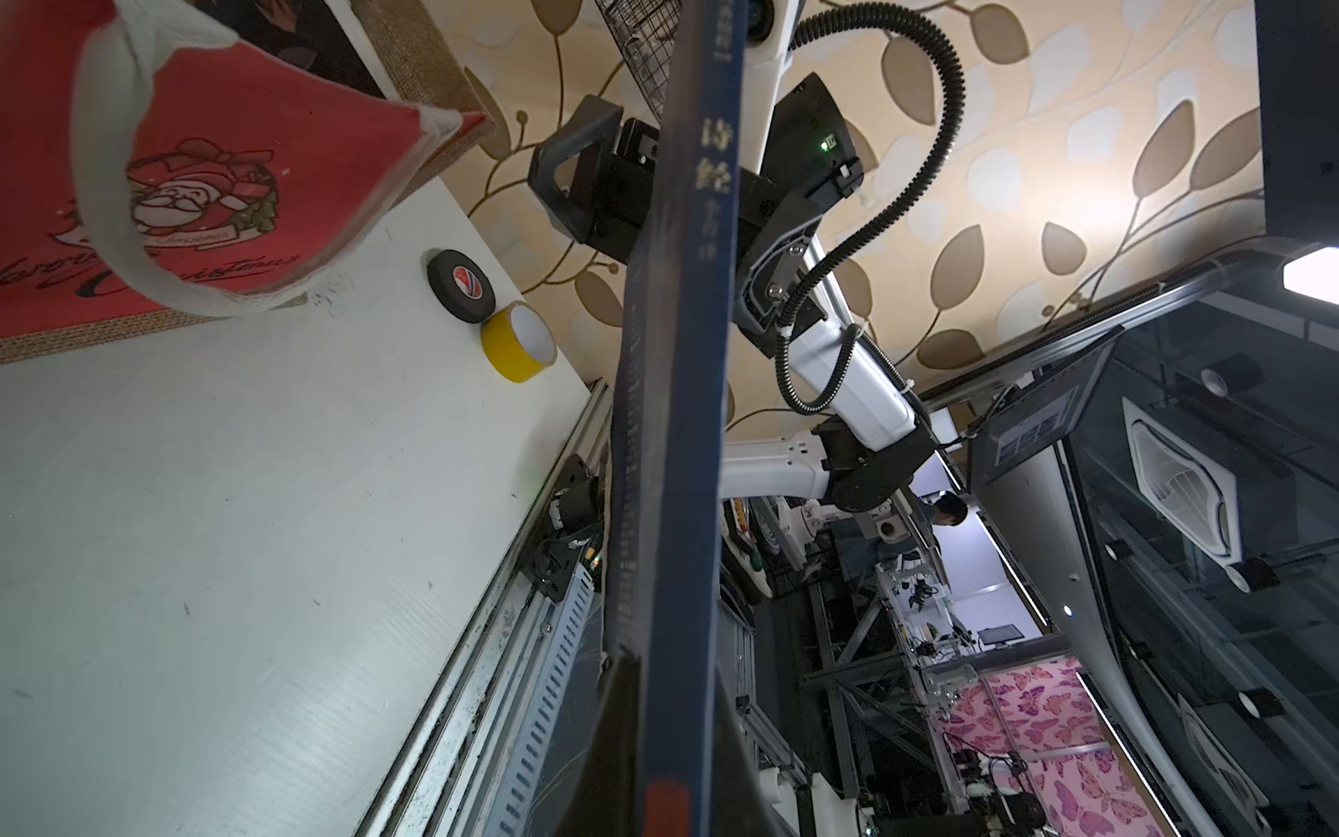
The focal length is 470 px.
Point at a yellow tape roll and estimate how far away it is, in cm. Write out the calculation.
Position in the image: (518, 341)
Opposite edges: (490, 360), (545, 324)
Size in pixels = sqrt((545 - 490)^2 + (360 - 324)^2) = 66 px
Physical size: about 8.8 cm
Depth = focal length * physical size / size in pixels = 470 * 8.8 / 66 = 62.7 cm
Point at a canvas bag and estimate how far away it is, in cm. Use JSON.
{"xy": [197, 172], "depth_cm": 23.1}
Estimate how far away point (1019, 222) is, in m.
0.649
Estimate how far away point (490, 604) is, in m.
0.448
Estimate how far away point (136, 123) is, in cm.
16.1
